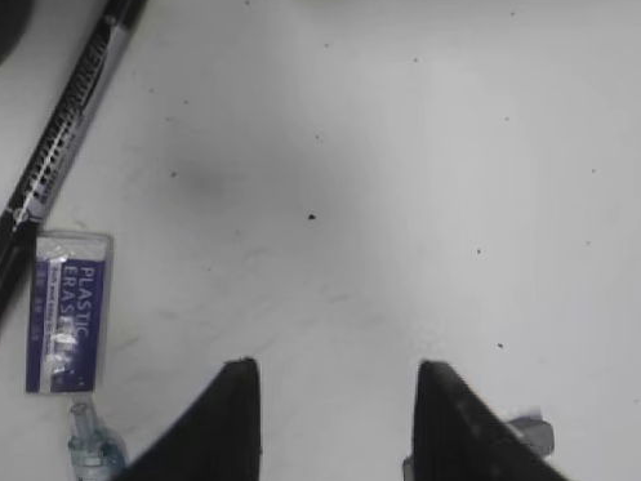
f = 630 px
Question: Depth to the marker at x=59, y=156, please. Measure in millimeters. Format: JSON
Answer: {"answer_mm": 192}

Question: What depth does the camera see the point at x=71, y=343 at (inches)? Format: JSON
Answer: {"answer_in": 7.8}

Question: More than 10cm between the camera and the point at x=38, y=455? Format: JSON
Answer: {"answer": true}

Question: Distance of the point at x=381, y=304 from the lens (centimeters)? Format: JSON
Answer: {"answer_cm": 24.2}

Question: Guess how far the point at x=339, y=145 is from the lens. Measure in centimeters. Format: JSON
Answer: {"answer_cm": 22.6}

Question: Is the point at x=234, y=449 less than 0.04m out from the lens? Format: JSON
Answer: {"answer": false}

